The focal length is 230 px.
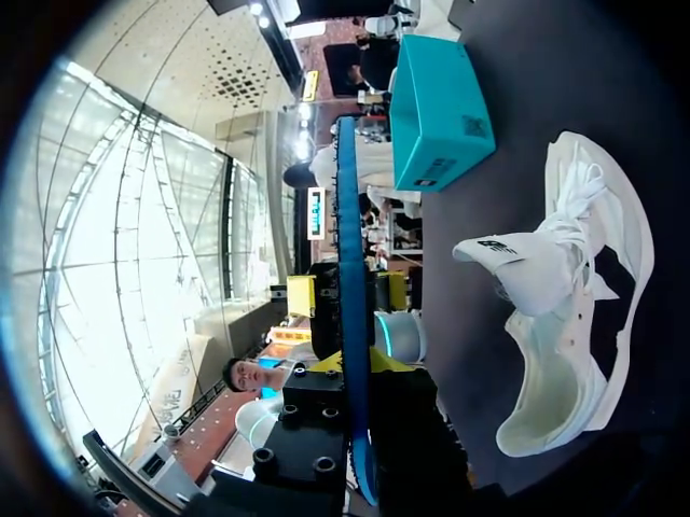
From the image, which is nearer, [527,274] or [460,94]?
[527,274]

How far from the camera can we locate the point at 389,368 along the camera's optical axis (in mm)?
86

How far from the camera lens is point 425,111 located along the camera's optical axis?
0.983ft

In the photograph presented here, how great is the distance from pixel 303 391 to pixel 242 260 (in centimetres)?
634.1

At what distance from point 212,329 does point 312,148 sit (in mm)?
5309

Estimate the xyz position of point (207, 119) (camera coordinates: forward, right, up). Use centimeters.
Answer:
(375.3, -376.9, 359.6)

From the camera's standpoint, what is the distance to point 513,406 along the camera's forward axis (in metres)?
0.24

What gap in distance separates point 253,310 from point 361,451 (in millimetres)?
6393

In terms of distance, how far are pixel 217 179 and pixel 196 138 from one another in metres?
1.28

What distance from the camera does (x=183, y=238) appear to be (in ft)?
12.32

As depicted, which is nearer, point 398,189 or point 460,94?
point 460,94

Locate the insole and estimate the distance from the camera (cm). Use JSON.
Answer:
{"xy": [349, 237], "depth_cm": 7.3}

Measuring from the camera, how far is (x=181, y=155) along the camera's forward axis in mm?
3386

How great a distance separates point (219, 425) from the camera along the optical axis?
2.13 m

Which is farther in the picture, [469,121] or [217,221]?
[217,221]

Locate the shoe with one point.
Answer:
(583, 323)

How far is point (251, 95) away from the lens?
406.8 centimetres

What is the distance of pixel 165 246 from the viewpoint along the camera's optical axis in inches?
127.98

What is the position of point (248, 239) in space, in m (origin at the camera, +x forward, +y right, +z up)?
(5.650, -3.067, 0.692)
